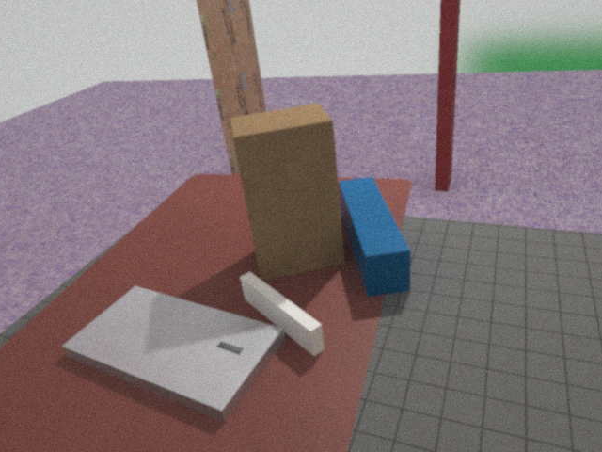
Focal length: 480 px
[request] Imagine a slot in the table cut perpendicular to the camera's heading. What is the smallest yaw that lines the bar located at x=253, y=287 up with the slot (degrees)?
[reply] 51
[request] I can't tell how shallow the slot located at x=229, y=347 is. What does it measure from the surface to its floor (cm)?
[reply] 0.6
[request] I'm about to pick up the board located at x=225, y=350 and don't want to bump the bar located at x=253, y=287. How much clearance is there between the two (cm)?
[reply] 0.4
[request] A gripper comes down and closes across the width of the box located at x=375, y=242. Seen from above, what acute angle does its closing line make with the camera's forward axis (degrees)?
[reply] 85
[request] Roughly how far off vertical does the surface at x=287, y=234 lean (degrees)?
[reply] 0
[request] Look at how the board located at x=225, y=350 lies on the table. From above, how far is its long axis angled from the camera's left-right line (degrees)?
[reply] 28
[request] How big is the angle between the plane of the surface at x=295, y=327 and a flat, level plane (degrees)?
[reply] 89
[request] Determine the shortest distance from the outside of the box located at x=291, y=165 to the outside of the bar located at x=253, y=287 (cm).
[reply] 1.8
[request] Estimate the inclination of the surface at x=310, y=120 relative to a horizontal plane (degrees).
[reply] 2
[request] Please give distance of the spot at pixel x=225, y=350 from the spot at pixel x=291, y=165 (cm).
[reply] 15.2
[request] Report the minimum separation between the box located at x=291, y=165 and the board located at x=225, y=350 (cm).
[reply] 5.6
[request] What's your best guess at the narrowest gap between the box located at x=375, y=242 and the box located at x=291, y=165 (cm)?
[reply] 1.1
